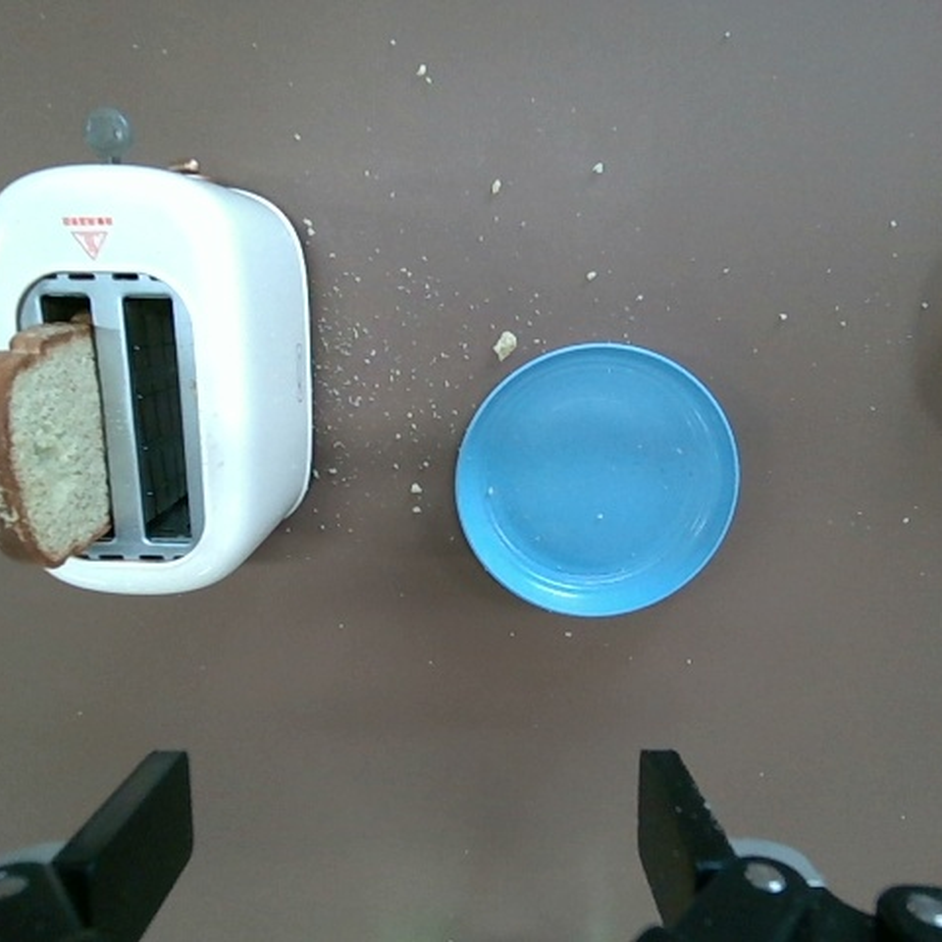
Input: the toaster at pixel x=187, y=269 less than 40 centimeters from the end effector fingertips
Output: yes
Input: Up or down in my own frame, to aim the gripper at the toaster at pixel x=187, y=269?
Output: up
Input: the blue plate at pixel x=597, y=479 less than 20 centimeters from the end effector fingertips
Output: no
